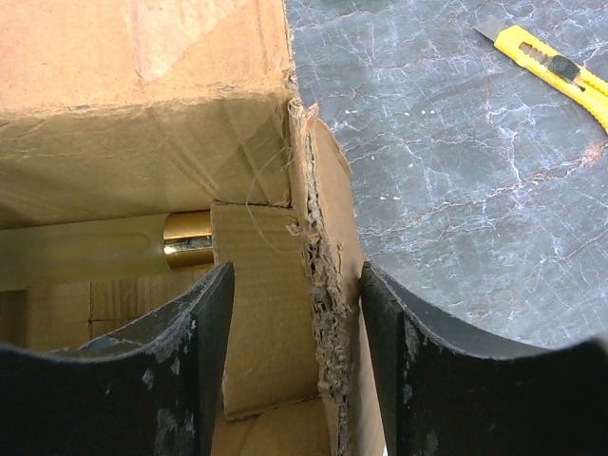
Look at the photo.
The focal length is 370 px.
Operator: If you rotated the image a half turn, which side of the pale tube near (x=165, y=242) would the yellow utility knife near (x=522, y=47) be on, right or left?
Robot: Left.
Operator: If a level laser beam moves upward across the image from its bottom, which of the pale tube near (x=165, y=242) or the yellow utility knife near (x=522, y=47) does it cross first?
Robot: The pale tube.
